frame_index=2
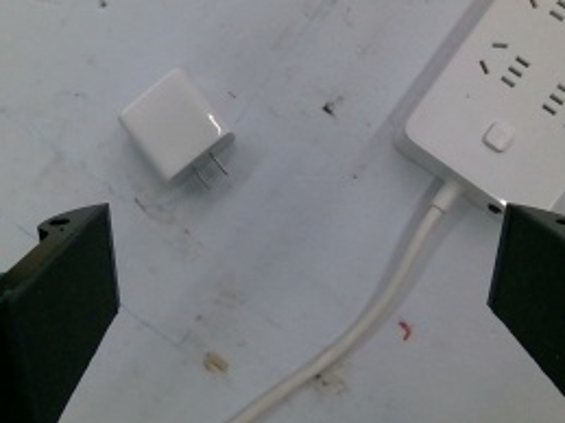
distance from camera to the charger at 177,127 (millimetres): 258
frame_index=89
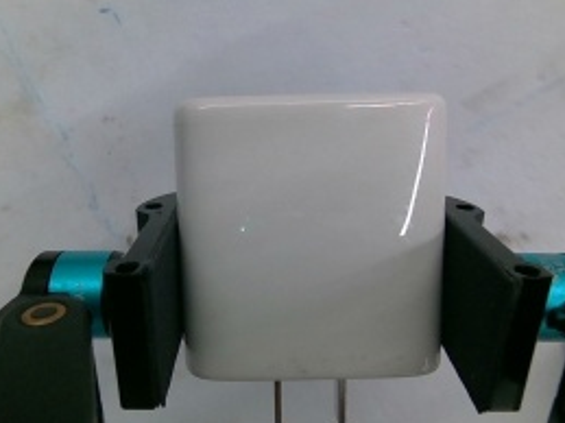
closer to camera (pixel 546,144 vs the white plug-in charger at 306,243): white plug-in charger at 306,243
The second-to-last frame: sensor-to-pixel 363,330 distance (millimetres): 269
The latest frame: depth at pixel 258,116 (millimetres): 85
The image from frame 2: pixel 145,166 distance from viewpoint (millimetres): 284
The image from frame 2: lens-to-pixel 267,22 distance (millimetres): 287
